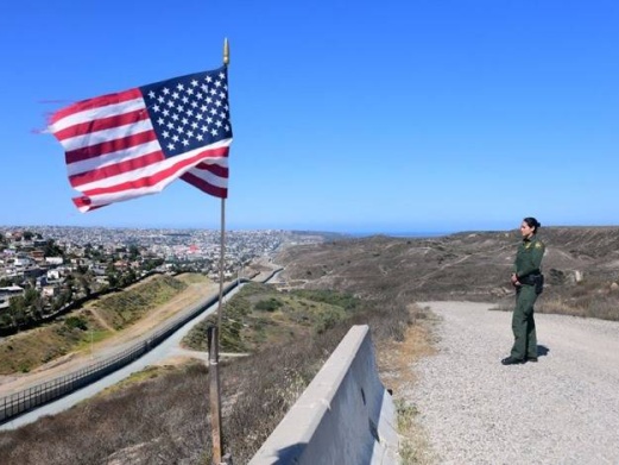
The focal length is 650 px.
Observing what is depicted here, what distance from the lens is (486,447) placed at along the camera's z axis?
6.40 metres

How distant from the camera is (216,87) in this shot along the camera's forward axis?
5.62 metres

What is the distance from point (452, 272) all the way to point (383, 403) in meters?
50.1

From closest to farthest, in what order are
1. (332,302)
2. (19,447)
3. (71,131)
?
1. (71,131)
2. (19,447)
3. (332,302)

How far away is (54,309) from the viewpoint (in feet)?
252

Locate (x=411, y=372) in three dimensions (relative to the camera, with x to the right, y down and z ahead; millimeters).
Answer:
(1608, 2207, 10158)

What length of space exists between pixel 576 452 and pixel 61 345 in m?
62.3

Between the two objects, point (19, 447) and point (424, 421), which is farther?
point (19, 447)

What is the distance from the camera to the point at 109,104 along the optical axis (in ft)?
17.1

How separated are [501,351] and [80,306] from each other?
7102 cm

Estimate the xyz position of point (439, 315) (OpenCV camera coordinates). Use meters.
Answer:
(3.74, 2.40, 18.64)

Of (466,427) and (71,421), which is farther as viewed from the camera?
(71,421)

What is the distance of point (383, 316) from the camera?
56.8 feet

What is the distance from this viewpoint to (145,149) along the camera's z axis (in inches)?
210

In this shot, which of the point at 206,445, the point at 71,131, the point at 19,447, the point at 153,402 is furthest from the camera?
the point at 19,447

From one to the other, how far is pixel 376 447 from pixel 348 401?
2.54 ft

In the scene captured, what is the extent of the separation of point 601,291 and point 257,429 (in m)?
19.9

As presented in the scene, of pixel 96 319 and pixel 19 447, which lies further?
pixel 96 319

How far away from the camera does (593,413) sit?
761 cm

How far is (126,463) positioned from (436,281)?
4558cm

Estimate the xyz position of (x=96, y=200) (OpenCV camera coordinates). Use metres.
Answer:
(-1.66, -0.25, 5.03)

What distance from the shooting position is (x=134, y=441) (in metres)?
10.3

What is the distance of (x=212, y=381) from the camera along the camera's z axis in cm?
494
